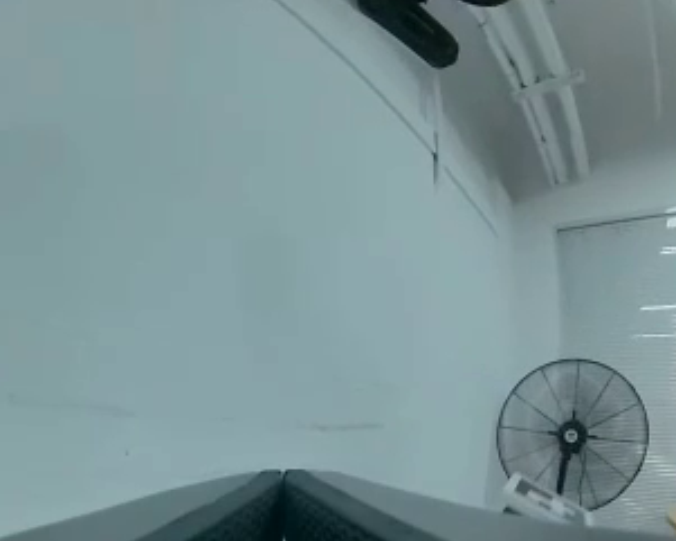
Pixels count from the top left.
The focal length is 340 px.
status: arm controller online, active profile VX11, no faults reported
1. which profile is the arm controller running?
the active profile is VX11.
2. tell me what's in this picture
a tilted view of a room with a big pale wall, a black round fan in front of window blinds, white pipes up near the ceiling and grey gripper parts along the bottom edge.
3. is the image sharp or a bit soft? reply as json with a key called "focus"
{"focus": "a bit soft"}
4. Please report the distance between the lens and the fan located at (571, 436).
157.6 cm.
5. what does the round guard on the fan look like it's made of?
thin metal wire
